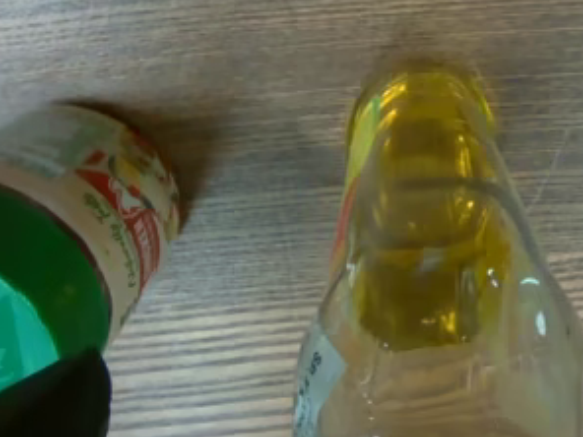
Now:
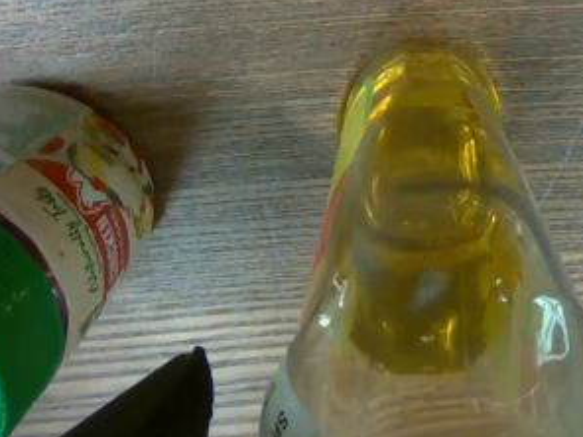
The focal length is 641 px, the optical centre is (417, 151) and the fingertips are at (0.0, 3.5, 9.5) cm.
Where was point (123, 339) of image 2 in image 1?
[148, 338]
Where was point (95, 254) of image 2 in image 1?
[133, 254]
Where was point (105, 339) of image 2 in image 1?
[133, 338]
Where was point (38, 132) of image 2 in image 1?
[82, 146]
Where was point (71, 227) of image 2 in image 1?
[114, 229]
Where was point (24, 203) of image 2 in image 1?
[75, 207]
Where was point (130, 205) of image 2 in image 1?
[161, 211]
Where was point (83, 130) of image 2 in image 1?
[120, 145]
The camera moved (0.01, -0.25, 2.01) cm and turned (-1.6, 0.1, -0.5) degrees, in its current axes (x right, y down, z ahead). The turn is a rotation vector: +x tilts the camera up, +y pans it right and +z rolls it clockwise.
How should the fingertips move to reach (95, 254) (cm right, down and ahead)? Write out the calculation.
Match in image 1: (133, 254)
Lens distortion: small
Corrected for the turn = (133, 254) rotated by (1.6, -0.1, 0.5) degrees = (132, 233)
Shift in x = 132 - 95 = 37 px
Pixels from centre = 132 - 417 = -285 px
Depth = (focal length * move right - pixels from centre * move ahead) / shift = (641 * 0.01 - (-285) * 2.01) / 37 = (6.41 - (-572.85)) / 37 = 579.26 / 37 = 15.7 cm
Right of the camera = (x - centre x) * depth / focal length = (95 - 417) * 15.7 / 641 = -7.9 cm
Down from the camera = (y - centre y) * depth / focal length = (254 - 151) * 15.7 / 641 = 2.5 cm
From the fingertips = (right, down, depth) - fingertips = (-7.9, 2.5, 15.7) - (0.0, 3.5, 9.5) = (-7.9, -1.0, 6.2) cm
If I closed now, would that point be between the fingertips? no
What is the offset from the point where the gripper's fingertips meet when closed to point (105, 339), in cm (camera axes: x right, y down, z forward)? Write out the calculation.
Match in image 1: (133, 338)
Lens distortion: small
Corrected for the turn = (133, 338) rotated by (1.6, -0.1, 0.5) degrees = (132, 316)
Shift in x = 132 - 105 = 27 px
Pixels from centre = 132 - 417 = -285 px
Depth = (focal length * move right - pixels from centre * move ahead) / shift = (641 * 0.01 - (-285) * 2.01) / 27 = (6.41 - (-572.85)) / 27 = 579.26 / 27 = 21.5 cm
Right of the camera = (x - centre x) * depth / focal length = (105 - 417) * 21.5 / 641 = -10.5 cm
Down from the camera = (y - centre y) * depth / focal length = (339 - 151) * 21.5 / 641 = 6.3 cm
From the fingertips = (right, down, depth) - fingertips = (-10.5, 6.3, 21.5) - (0.0, 3.5, 9.5) = (-10.5, 2.8, 12.0) cm
If I closed now, would that point be between the fingertips? no
